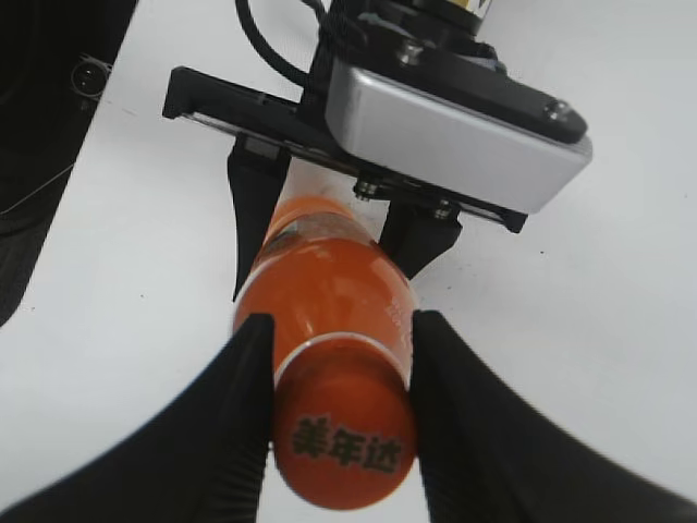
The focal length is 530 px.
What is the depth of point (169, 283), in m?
0.319
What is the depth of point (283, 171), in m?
0.228
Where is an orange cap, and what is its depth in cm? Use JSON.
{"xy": [344, 433], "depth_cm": 10.2}
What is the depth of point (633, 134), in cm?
37.2
